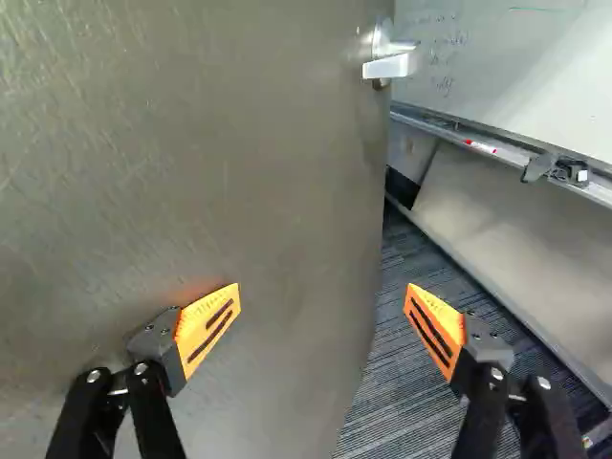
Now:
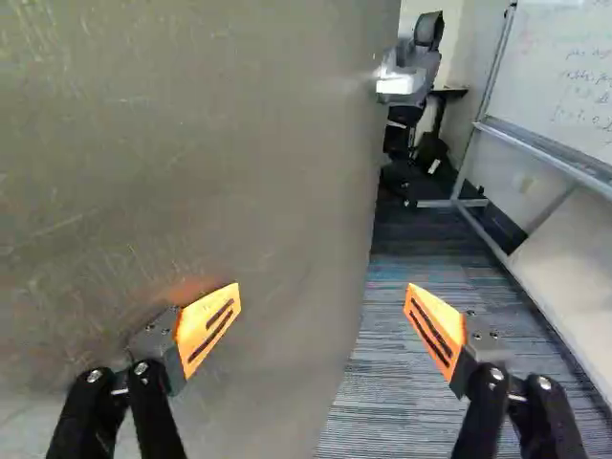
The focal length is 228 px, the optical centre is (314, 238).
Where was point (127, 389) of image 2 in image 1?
on the gripper
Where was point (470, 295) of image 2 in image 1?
[389, 251]
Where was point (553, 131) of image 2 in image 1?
[408, 97]
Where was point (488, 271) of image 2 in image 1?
[399, 226]
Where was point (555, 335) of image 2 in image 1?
[454, 262]
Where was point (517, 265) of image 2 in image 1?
[418, 215]
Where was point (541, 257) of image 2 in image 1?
[432, 203]
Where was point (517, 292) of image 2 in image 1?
[422, 237]
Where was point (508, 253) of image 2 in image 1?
[409, 207]
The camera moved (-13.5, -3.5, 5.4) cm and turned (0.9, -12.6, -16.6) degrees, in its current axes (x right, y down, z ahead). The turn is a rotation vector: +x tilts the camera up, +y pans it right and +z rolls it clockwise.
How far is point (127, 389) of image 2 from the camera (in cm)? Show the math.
Same point in image 1: it moves with the camera, so can't triangulate
Estimated depth: about 9.6 cm
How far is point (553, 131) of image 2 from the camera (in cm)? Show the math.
Same point in image 1: (408, 97)
Lens distortion: too large to triangulate
Estimated depth: about 93.9 cm
